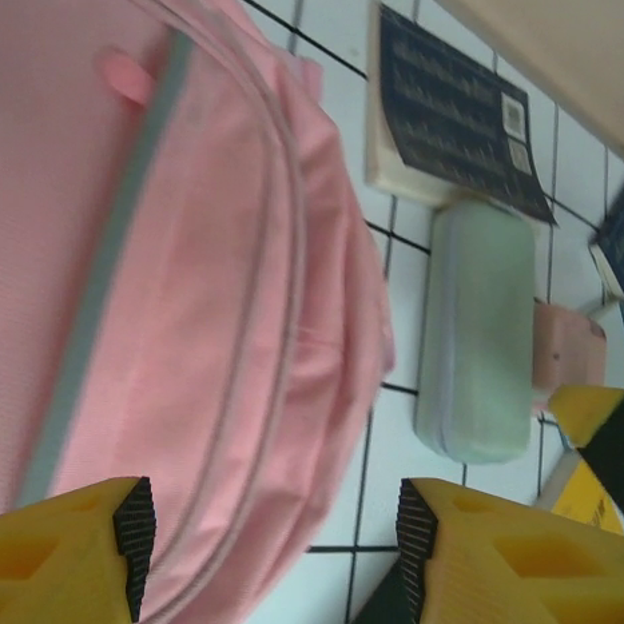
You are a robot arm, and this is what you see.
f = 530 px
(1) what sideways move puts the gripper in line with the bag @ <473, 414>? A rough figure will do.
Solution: right: 13 cm
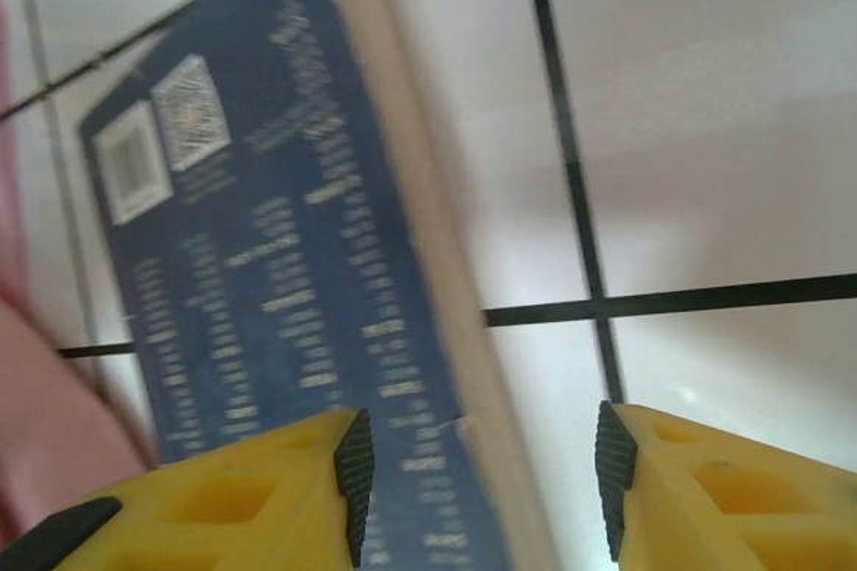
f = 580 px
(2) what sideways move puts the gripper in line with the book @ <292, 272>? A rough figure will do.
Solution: left: 5 cm
